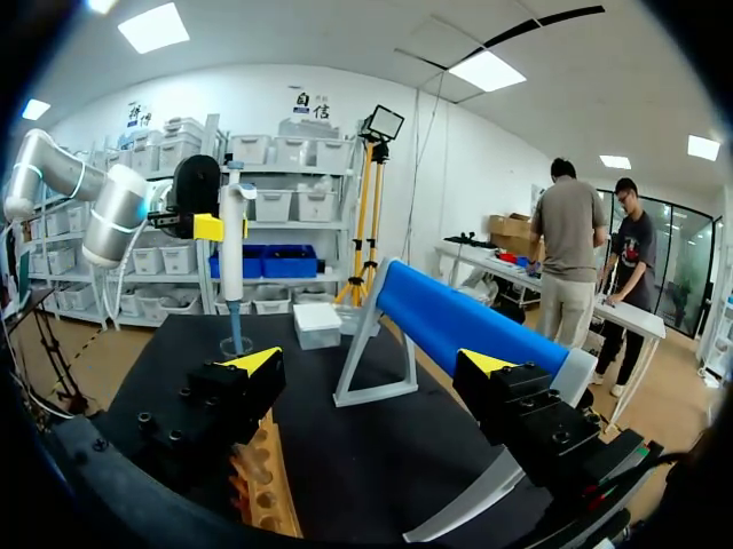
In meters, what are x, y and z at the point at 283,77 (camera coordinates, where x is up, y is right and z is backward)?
(1.921, -0.886, -1.745)

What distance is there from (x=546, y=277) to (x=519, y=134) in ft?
10.398

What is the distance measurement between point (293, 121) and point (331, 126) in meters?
0.380

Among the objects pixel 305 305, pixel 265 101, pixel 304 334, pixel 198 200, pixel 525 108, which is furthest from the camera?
pixel 525 108

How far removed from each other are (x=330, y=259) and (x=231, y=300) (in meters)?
2.195

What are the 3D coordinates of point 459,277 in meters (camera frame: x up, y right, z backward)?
(-0.125, 1.171, -3.062)

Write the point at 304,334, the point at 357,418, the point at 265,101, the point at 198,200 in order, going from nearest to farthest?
1. the point at 198,200
2. the point at 357,418
3. the point at 304,334
4. the point at 265,101

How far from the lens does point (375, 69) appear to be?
1900mm

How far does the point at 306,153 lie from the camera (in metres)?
1.683

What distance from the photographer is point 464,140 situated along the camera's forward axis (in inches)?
105.08

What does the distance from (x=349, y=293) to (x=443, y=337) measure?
1.718 metres

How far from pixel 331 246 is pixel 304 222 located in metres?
0.686

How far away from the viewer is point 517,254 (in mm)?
2726

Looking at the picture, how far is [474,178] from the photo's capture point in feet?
9.378

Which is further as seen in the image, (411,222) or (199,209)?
(411,222)

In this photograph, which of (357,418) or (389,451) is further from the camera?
(357,418)

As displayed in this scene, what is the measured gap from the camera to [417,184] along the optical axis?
258.3cm

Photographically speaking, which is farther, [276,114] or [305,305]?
[276,114]

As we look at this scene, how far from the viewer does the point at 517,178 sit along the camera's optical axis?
3166mm

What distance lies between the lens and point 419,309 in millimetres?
254

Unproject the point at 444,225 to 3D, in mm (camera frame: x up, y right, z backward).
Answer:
(518, 902, -2853)

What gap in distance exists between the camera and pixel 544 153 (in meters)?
3.364

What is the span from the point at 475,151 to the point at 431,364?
2.713 metres
